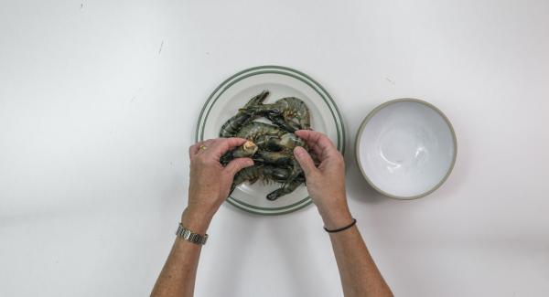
Give me the depth of the white ceramic bowl near [406, 148].
=> Roughly 0.690 m
distance from camera to the spot at [85, 11]?
=> Roughly 0.745 m
Work out whether the black bracelet near [343, 228] or the white plate near [278, 90] is the more distant one.
=> The white plate
How far are the black bracelet near [343, 228] and the white ceramic bowl near [406, 148] from each other?
=> Roughly 0.225 m
How far do you reckon the spot at [252, 215] is from the white plate near [278, 90]?
=> Roughly 0.249 m
how far away is the spot at [193, 11] from the spot at [85, 11]
=> Roughly 0.231 m
is the spot at [518, 180] further away than 0.5 m from cam
Return a boolean.
=> True
